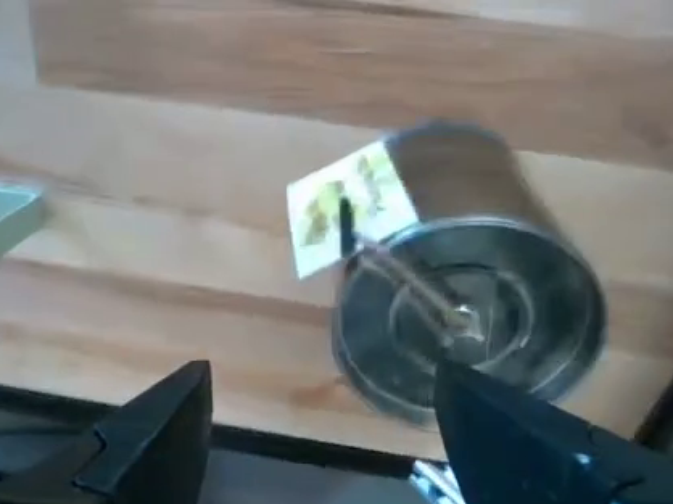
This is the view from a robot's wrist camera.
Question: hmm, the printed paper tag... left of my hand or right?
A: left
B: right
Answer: B

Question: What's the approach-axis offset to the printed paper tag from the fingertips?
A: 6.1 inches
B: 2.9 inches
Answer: B

